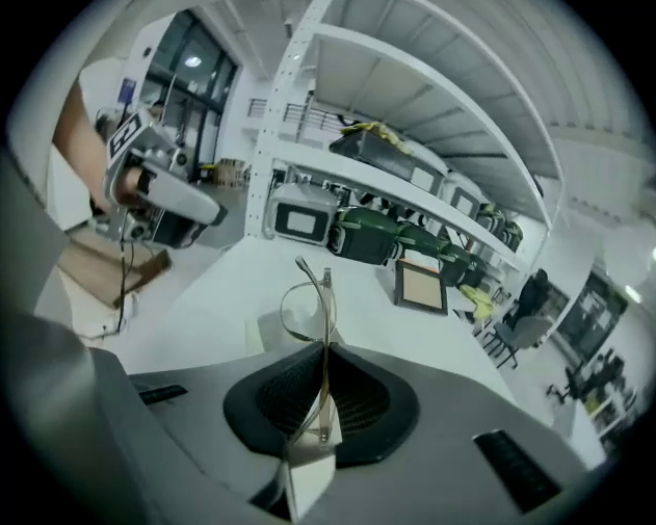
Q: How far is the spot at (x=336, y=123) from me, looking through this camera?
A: 446.4 cm
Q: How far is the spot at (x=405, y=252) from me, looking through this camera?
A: 37.7 cm
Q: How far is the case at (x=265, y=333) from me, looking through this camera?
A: 17.4 cm
